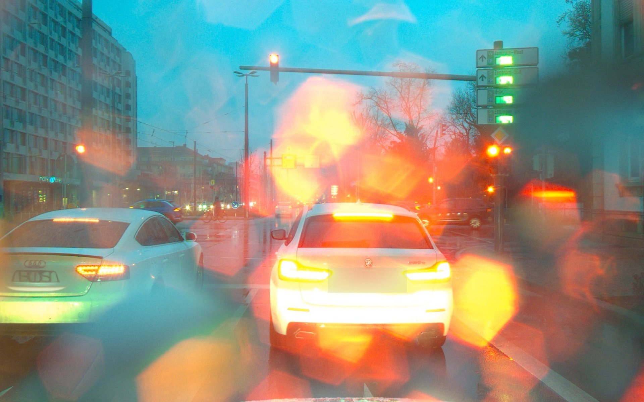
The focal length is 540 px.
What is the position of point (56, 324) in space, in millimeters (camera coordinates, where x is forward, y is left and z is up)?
(4895, 2446, -1095)

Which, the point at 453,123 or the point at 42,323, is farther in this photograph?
the point at 453,123

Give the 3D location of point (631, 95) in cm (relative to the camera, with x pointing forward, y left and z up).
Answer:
(1659, -931, 299)

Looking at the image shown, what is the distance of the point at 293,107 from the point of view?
225 feet

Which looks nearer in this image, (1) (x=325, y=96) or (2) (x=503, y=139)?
(2) (x=503, y=139)

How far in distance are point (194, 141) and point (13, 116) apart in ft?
117

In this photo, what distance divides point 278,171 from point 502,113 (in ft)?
178

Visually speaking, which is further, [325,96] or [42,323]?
[325,96]

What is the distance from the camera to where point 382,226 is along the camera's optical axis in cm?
492

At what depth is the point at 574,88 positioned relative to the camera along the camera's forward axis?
51.5 feet

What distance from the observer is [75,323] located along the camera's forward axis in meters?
4.92

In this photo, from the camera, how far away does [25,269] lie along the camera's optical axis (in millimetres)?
4985

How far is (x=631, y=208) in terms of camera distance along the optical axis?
54.5 ft

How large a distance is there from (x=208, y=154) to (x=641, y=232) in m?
38.3

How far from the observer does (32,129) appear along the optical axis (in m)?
73.2

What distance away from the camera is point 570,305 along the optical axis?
28.1ft

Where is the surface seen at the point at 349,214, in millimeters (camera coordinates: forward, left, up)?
(5015, -207, -149)

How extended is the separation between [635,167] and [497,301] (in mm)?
14673

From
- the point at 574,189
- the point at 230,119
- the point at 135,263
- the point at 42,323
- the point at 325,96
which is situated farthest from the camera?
the point at 325,96

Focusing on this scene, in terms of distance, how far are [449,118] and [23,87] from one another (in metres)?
70.7

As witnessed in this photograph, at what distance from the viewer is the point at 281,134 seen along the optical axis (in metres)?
69.0

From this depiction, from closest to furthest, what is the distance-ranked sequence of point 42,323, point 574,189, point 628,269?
point 42,323, point 628,269, point 574,189

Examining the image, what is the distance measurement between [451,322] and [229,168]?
148ft
